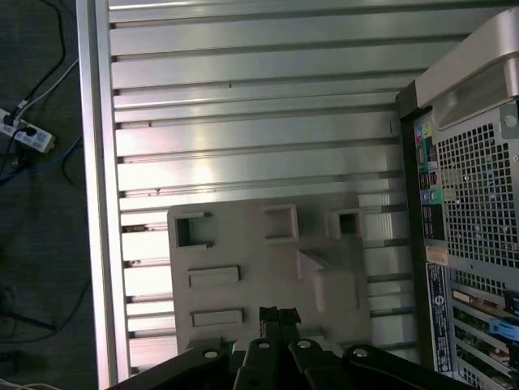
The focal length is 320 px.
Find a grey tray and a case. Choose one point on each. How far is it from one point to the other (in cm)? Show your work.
Grey tray: at (243, 243), depth ~ 35.9 cm
Case: at (479, 203), depth ~ 26.5 cm
Difference in the image plane ~ 20.6 cm
Depth difference = 35.9 - 26.5 = 9.4 cm
Distance = sqrt(difference in the image plane**2 + depth difference**2) = sqrt(20.6**2 + 9.4**2) = 22.6 cm
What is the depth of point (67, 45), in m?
1.214
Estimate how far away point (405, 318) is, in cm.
36.8
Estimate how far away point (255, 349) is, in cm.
10.6
